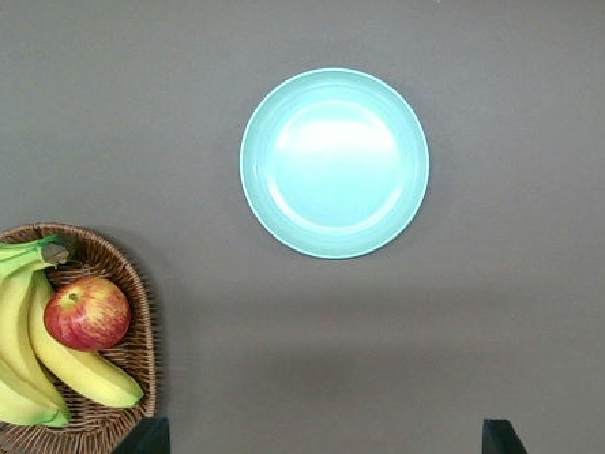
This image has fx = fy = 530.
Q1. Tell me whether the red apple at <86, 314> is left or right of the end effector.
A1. left

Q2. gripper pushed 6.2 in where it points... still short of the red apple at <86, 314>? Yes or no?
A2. yes

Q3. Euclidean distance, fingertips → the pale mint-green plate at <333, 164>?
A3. roughly 42.9 cm

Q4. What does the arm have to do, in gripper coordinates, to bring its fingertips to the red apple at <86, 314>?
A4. 26.0 cm left, 5.0 cm down and 34.8 cm forward

